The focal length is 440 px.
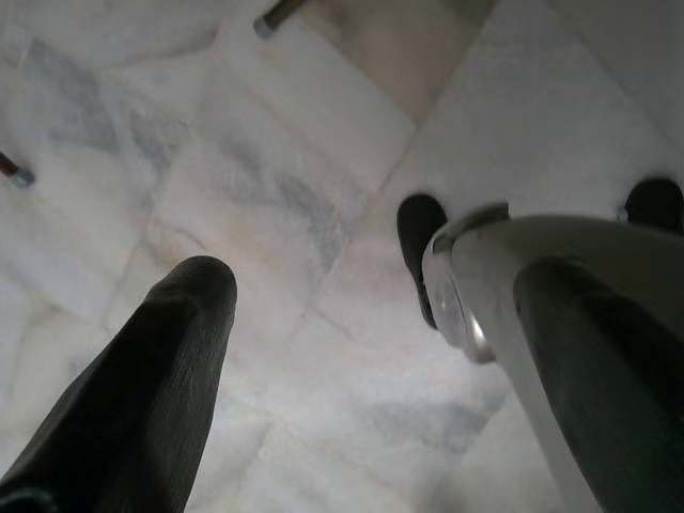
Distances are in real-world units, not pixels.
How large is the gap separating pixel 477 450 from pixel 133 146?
2.200 feet

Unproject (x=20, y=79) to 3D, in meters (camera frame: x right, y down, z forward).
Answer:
(-0.484, -0.262, 0.646)

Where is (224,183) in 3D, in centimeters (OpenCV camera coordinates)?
(-16.9, -10.2, 61.1)

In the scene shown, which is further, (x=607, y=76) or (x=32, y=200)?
(x=32, y=200)

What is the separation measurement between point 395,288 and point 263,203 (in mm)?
221

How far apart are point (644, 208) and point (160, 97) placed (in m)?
0.669

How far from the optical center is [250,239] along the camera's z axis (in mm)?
622

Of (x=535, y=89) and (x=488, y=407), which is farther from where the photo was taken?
(x=488, y=407)

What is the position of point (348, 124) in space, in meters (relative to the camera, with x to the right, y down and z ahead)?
(0.004, -0.176, 0.585)

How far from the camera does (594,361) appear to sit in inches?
2.82

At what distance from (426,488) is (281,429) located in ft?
0.790

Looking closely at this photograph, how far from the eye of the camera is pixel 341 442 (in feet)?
2.182

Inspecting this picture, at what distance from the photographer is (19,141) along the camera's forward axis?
63.4 centimetres

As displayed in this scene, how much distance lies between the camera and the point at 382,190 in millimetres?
594

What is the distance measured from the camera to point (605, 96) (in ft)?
1.807

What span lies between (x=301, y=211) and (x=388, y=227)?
122 mm

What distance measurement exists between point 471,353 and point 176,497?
21.1 centimetres

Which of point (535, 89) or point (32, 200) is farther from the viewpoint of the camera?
point (32, 200)

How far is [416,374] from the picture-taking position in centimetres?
63.6

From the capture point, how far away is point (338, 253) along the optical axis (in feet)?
2.018

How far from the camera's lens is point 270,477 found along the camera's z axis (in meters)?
0.686
